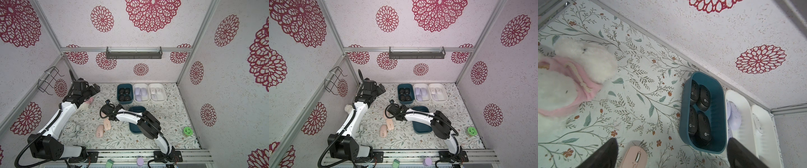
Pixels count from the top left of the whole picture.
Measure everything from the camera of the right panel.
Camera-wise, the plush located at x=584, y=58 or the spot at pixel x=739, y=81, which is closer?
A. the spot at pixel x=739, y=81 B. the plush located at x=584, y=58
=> B. the plush located at x=584, y=58
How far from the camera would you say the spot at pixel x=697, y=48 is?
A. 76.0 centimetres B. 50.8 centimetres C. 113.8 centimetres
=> B. 50.8 centimetres
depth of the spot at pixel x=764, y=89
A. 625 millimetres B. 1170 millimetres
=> A. 625 millimetres
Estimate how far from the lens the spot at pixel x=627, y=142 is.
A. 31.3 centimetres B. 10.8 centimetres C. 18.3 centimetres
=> A. 31.3 centimetres
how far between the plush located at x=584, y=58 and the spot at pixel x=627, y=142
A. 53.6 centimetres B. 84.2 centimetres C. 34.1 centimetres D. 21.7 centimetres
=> D. 21.7 centimetres
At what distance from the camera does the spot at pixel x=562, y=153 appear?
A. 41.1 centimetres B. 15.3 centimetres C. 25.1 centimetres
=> C. 25.1 centimetres
